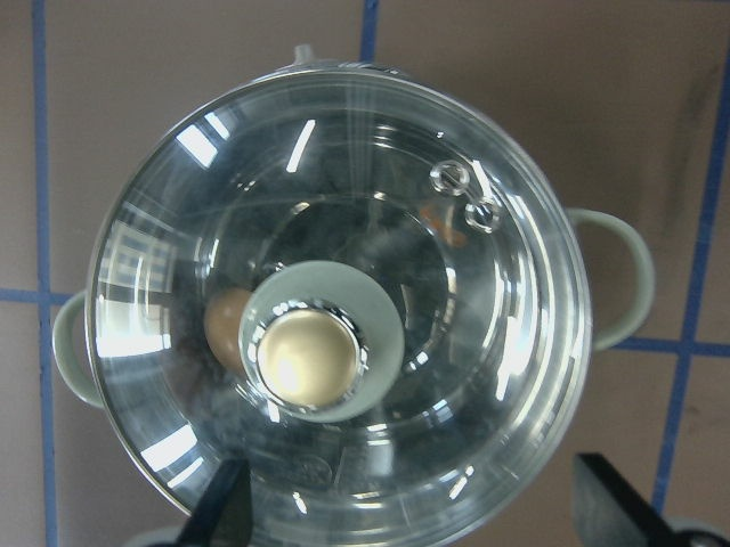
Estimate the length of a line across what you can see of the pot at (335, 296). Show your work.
Physical size ≈ 24.0 cm
Opposite edges: (135, 175), (546, 460)
Size in pixels = √((546 − 135)² + (460 − 175)²) = 500 px
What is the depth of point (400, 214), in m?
0.335
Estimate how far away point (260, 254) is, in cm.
33.8
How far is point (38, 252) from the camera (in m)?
0.407
